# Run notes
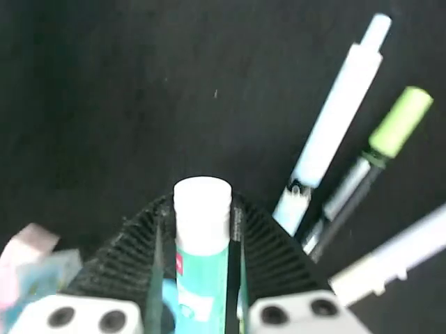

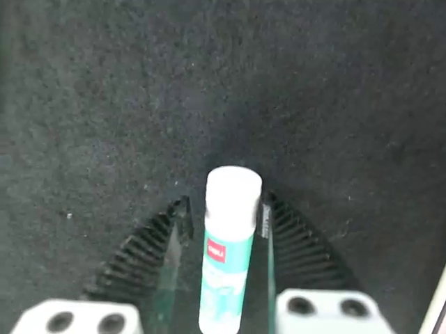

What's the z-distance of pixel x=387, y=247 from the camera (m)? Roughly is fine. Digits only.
0.14
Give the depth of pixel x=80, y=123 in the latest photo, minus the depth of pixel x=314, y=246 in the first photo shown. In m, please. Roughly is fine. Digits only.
-0.03
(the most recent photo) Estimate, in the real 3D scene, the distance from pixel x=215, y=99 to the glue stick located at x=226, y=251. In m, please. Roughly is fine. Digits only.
0.06
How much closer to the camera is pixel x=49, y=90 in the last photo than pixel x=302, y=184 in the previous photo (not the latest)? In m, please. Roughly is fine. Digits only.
0.03
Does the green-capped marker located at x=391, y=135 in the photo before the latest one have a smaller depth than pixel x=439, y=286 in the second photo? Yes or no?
Yes.
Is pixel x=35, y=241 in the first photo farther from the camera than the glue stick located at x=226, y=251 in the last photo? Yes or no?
Yes.
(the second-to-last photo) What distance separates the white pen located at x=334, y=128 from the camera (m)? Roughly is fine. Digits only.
0.13
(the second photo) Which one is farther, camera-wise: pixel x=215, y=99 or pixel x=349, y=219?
pixel x=349, y=219
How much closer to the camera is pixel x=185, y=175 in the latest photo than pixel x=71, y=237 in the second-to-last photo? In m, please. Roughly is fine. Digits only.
0.03
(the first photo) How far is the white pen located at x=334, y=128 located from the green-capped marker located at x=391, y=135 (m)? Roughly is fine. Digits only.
0.02
